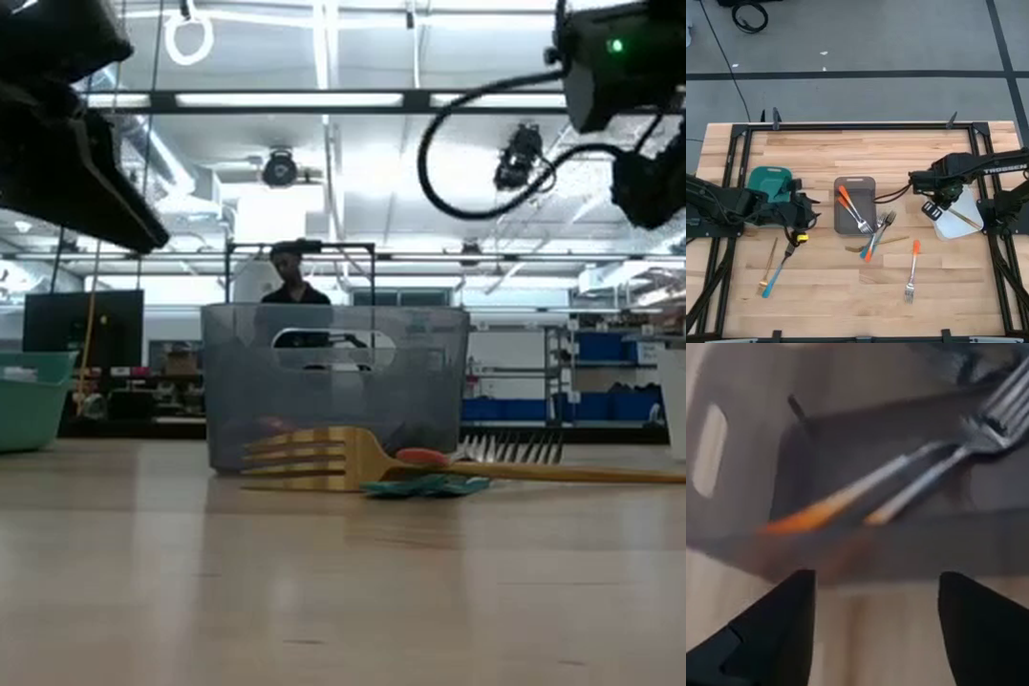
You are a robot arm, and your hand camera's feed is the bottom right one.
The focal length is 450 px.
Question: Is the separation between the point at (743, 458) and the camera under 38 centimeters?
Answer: yes

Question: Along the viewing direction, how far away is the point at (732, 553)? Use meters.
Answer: 0.214 meters

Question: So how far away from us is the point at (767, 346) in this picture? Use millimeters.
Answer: 275 millimeters

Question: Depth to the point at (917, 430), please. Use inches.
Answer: 11.4 inches

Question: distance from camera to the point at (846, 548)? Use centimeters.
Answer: 20.2 centimeters

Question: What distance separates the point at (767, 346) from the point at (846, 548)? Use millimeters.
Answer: 147 millimeters

